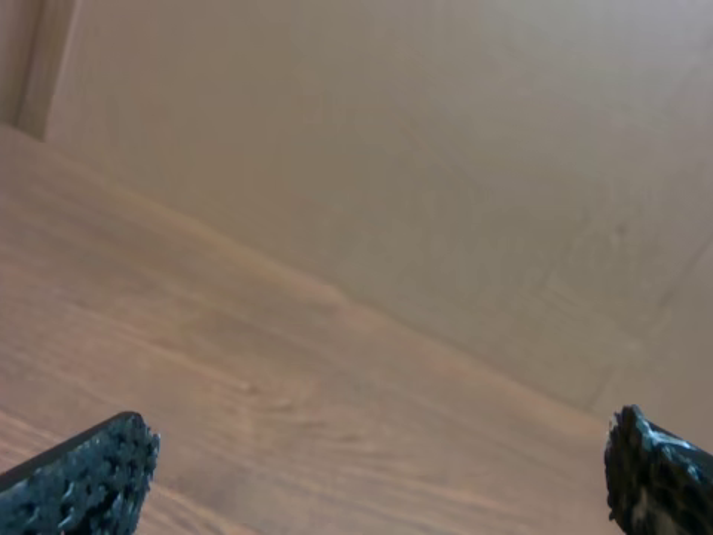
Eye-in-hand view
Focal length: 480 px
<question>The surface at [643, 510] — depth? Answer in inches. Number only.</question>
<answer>3.3</answer>
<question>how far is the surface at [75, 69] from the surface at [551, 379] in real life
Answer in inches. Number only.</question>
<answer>29.3</answer>
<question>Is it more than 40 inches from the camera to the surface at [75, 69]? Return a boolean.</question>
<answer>false</answer>
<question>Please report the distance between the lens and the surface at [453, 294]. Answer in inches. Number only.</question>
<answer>24.6</answer>
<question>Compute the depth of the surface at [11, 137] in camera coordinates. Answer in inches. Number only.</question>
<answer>25.3</answer>
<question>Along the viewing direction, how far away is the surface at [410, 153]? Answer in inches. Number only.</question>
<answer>22.9</answer>
